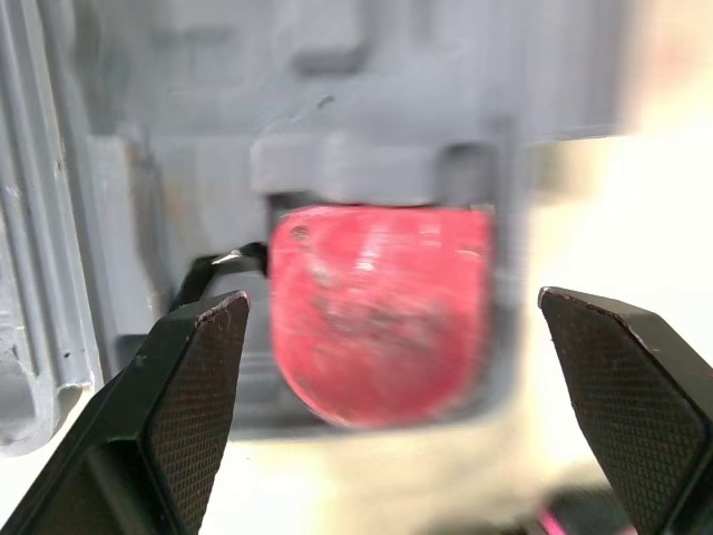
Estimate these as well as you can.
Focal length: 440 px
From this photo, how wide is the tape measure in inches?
2.2
